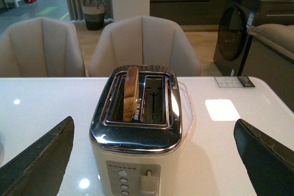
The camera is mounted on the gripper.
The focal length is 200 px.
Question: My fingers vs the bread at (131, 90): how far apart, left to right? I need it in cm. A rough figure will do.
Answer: It's 2cm to the left.

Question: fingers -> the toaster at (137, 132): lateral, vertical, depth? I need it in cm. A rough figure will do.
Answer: Shift 1cm to the left, 15cm down and 14cm forward.

